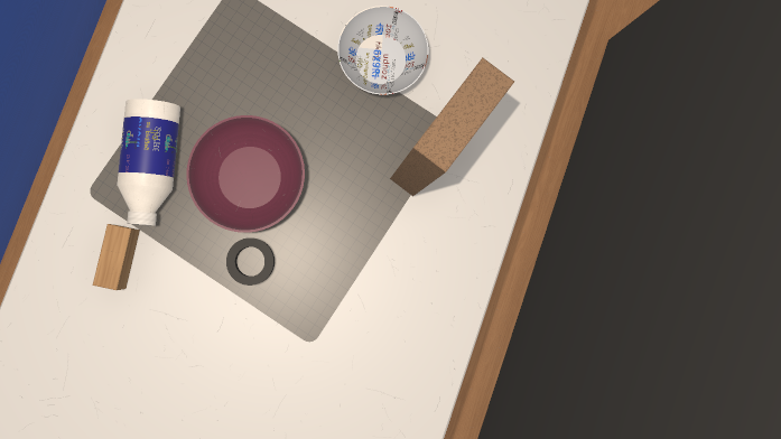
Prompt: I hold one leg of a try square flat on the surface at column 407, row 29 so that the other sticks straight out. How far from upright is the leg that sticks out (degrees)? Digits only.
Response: 63

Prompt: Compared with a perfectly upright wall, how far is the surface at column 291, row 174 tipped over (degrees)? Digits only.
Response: 40

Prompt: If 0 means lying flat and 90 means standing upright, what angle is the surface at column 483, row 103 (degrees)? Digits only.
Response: 0

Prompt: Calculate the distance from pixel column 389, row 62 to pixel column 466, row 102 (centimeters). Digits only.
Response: 26.9

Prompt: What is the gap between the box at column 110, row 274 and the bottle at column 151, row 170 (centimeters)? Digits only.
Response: 0.4

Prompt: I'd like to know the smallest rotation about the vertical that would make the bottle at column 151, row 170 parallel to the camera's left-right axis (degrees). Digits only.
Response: 86

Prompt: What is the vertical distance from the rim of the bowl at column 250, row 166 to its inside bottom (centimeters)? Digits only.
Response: 4.2

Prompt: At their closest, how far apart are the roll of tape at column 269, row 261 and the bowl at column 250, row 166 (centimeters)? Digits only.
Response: 1.2

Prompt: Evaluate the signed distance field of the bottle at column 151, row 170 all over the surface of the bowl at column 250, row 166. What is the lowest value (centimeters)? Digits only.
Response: 1.8

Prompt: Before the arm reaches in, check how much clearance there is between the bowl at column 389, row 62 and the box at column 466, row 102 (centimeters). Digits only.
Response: 4.1

